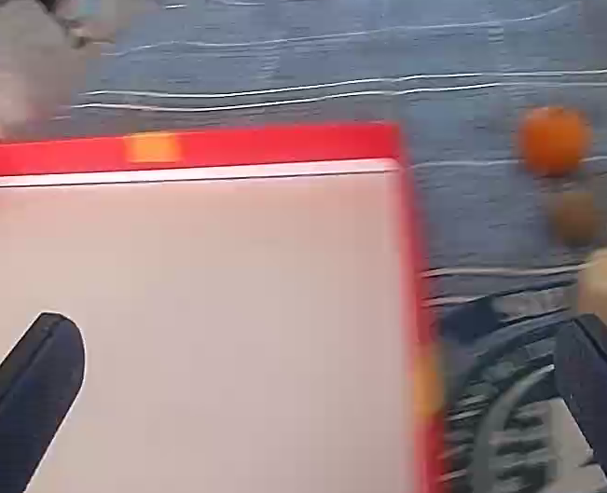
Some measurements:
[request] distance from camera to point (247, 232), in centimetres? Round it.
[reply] 26
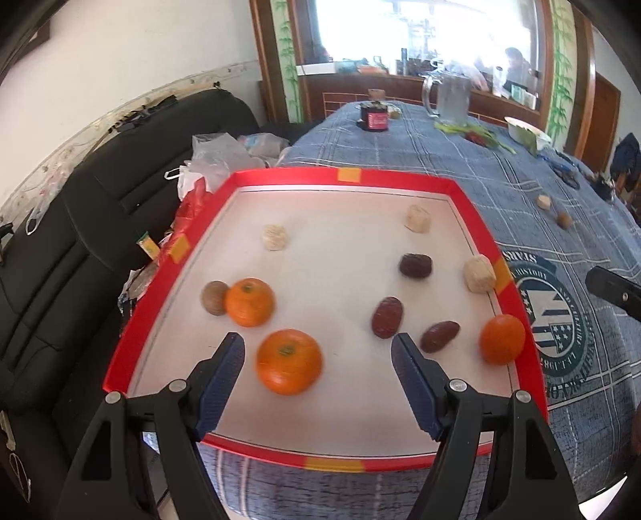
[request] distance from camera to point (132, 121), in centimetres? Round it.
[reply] 68
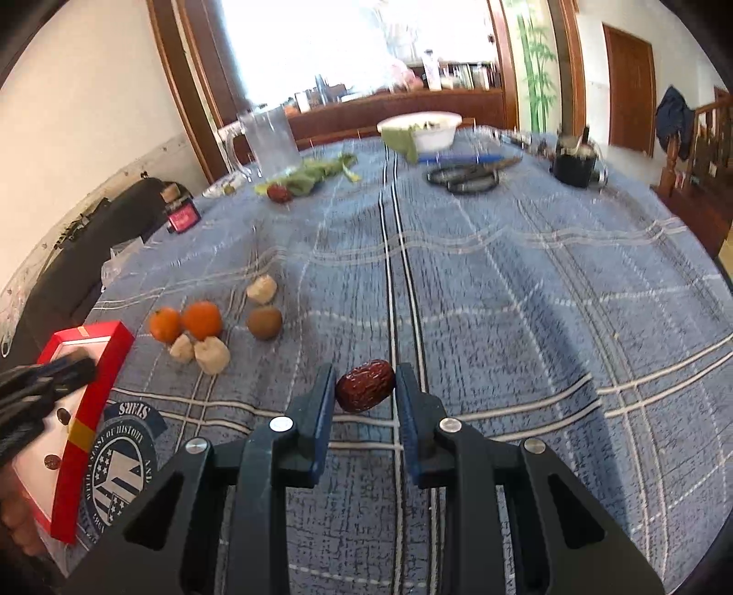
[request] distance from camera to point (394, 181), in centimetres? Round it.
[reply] 34
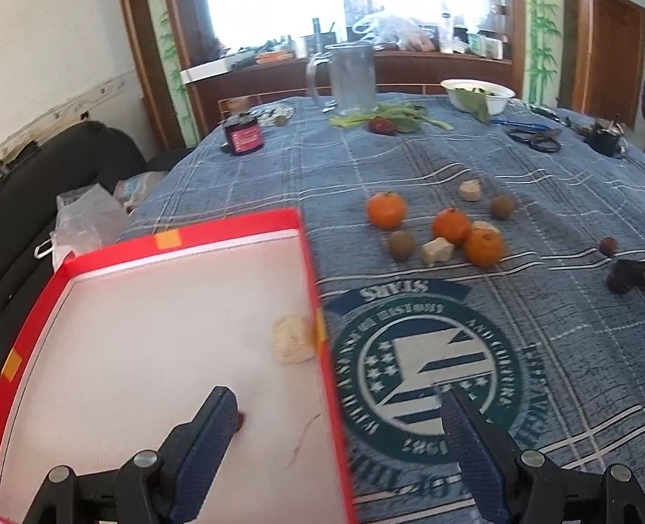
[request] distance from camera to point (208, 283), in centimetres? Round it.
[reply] 26
